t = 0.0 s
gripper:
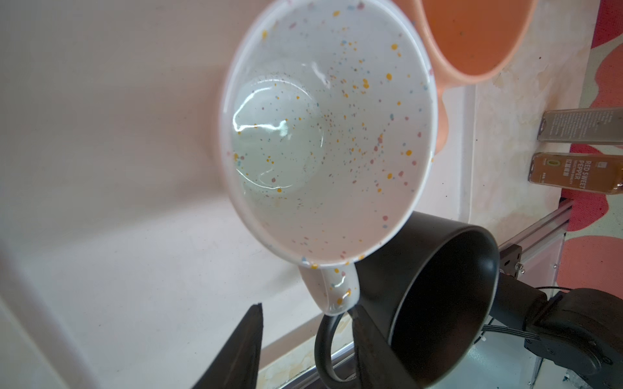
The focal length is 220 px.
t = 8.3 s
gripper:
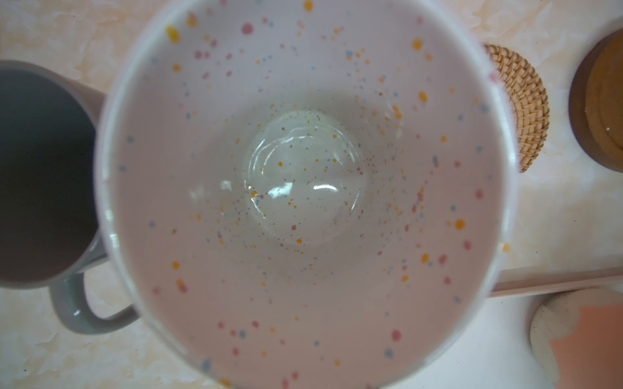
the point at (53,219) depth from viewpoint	12 cm.
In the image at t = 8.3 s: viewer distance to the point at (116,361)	21 cm.
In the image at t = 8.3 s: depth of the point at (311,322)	8 cm.
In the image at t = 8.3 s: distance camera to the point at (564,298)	17 cm.
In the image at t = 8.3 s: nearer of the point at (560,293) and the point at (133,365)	The point at (560,293).
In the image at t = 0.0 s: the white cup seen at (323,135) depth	15 cm.
